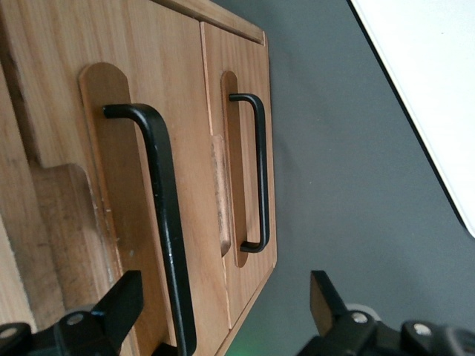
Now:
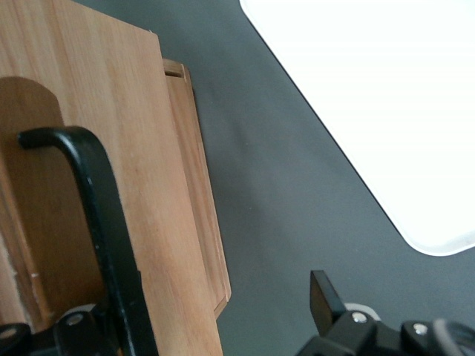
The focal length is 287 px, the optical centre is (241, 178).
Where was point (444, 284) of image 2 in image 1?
out of view
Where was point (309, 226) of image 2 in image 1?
[369, 206]
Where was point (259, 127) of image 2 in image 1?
[334, 104]
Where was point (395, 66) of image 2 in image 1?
out of view
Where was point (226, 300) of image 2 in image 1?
[273, 266]
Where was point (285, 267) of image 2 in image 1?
[336, 241]
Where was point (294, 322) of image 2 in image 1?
hidden
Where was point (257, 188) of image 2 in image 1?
[322, 163]
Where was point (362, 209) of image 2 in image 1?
[427, 195]
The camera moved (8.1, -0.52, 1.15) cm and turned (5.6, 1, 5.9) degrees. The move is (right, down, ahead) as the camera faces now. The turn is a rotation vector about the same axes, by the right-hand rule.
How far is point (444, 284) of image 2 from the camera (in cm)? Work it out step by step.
Match in image 1: out of view, so can't triangulate
Estimated depth ≈ 32.2 cm
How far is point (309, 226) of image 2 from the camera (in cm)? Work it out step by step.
Match in image 1: (369, 206)
Lens distortion: small
Corrected for the turn = (369, 206) rotated by (-5.6, -1, -5.9) degrees = (368, 221)
Disparity in x = 368 - 309 = 59 px
Pixels from centre = 368 - 241 = 127 px
Depth = (focal length × move right - pixels from centre × move ahead) / disparity = (287 × 8.1 - 127 × 1.15) / 59 = (2324.7 - 146.05) / 59 = 2178.65 / 59 = 36.9 cm
